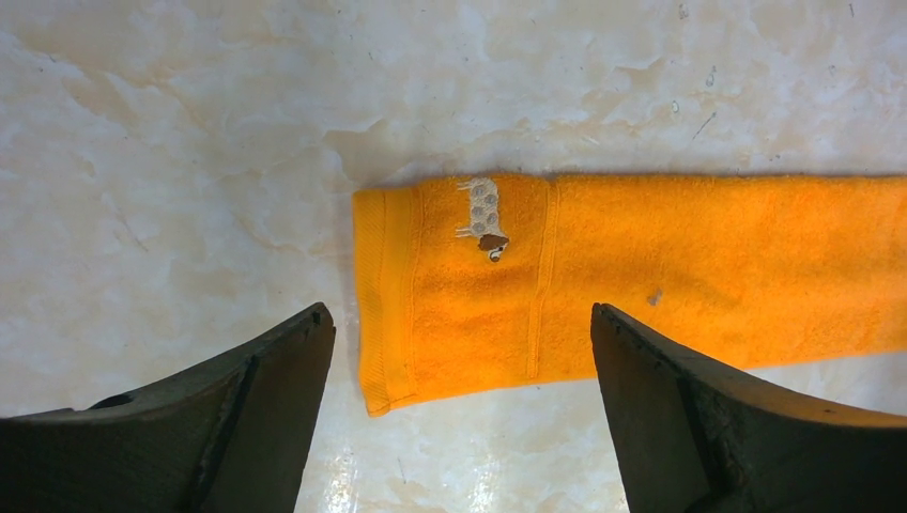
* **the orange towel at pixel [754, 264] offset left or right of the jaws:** Right by 17.6 centimeters
